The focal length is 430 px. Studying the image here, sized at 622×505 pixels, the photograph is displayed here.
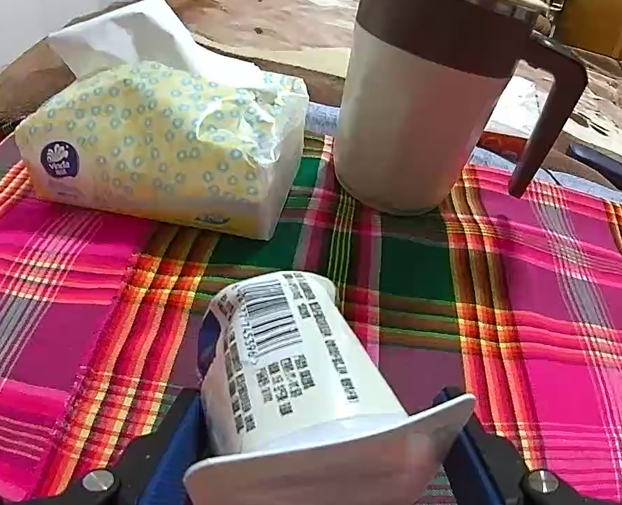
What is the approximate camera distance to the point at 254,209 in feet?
0.594

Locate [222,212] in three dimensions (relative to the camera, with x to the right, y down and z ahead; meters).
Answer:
(-0.038, -0.017, 0.183)

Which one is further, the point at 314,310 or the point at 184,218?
the point at 184,218

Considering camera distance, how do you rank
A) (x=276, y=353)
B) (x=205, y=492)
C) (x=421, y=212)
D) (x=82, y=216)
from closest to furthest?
(x=205, y=492) < (x=276, y=353) < (x=82, y=216) < (x=421, y=212)

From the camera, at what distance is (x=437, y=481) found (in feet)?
0.404

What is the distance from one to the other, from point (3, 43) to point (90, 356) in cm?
139.2

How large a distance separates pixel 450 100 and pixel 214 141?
10.6cm

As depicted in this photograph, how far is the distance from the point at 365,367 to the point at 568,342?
14.1 cm

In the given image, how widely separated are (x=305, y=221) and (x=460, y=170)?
0.088 metres

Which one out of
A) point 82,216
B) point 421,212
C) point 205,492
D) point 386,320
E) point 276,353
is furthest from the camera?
point 421,212

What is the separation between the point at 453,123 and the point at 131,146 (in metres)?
0.147

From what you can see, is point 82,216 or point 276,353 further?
point 82,216

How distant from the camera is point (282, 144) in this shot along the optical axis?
0.186 metres

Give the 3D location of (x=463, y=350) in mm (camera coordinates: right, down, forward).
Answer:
(63, 40, 168)

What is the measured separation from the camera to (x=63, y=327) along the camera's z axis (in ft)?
0.484

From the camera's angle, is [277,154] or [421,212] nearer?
[277,154]

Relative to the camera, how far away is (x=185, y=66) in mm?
186

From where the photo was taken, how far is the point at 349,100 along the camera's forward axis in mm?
214

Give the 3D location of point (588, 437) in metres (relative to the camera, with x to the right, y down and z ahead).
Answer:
(0.115, 0.075, 0.139)

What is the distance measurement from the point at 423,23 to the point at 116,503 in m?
0.192

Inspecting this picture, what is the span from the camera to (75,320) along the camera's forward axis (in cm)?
15.1

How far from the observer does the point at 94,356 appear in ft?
0.461

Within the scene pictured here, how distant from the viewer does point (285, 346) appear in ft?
0.311
